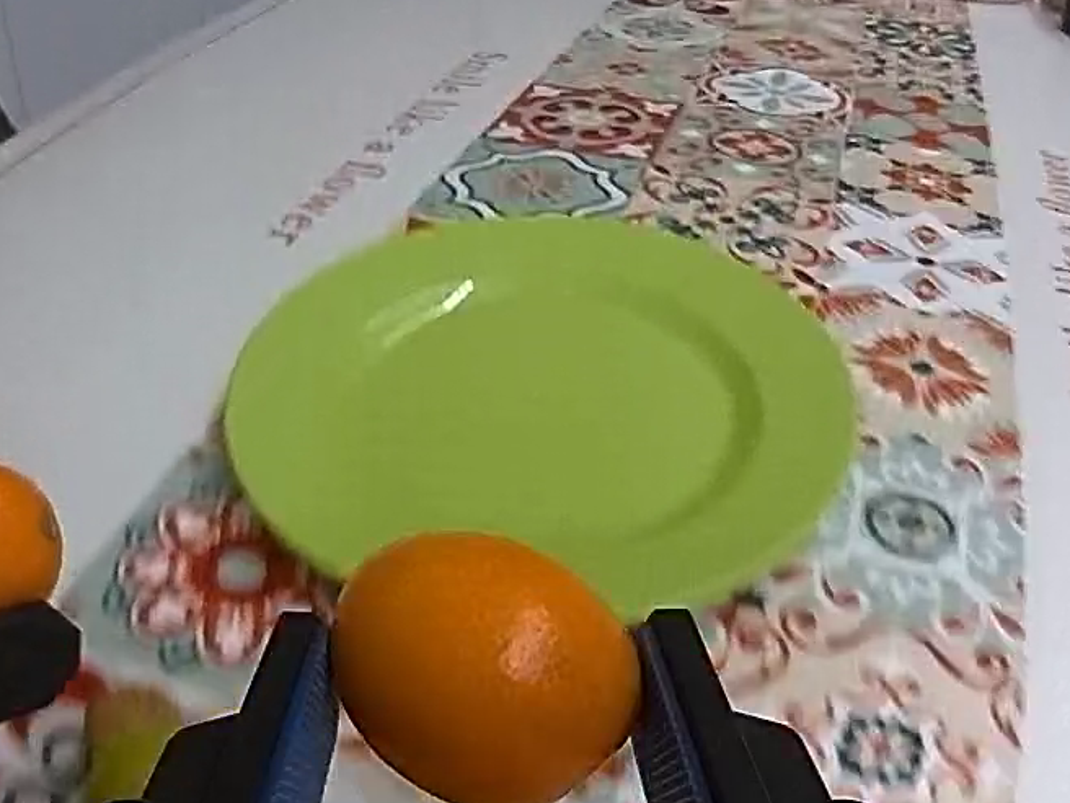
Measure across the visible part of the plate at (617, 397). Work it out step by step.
Actual size: about 21.5 cm
Opposite edges: (236, 364), (851, 454)
Size in the image = sqrt((851 - 236)^2 + (454 - 364)^2) = 622 px
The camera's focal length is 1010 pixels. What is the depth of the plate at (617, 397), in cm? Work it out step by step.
Distance = focal length * actual size / size in the image = 1010 * 21.5 / 622 = 34.9 cm
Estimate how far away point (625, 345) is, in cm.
38.4
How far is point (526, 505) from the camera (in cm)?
31.9
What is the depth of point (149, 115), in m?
0.605
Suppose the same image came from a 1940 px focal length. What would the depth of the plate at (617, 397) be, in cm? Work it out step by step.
Distance = focal length * actual size / size in the image = 1940 * 21.5 / 622 = 67.1 cm
